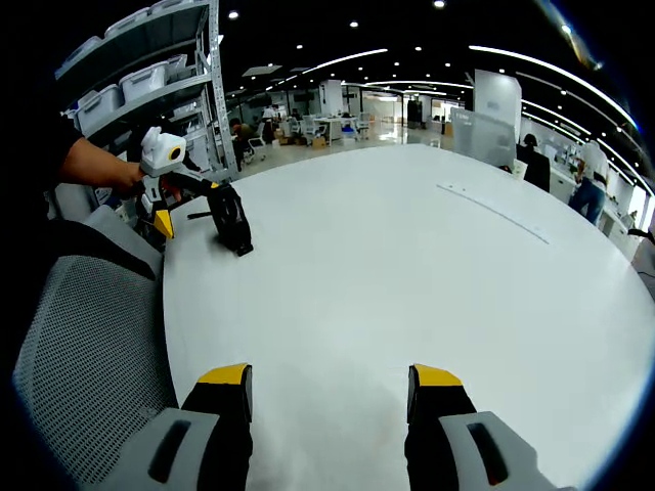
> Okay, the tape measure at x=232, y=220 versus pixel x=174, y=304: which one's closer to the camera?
Pixel x=174, y=304
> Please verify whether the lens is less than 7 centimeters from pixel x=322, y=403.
No
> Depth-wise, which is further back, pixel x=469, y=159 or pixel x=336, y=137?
Pixel x=336, y=137
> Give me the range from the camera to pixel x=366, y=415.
12.7 centimeters
